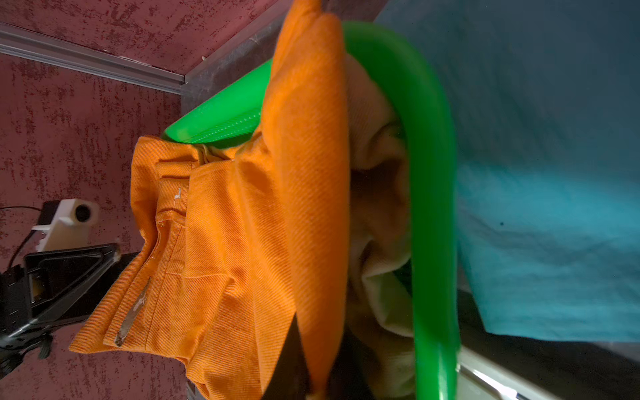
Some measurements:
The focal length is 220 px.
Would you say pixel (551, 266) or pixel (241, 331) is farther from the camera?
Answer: Pixel (241, 331)
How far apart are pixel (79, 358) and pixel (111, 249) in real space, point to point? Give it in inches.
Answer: About 16.3 inches
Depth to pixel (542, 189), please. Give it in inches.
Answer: About 4.3 inches
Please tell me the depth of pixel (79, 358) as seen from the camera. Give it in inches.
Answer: About 17.8 inches
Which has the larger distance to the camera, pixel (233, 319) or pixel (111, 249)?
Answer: Pixel (111, 249)
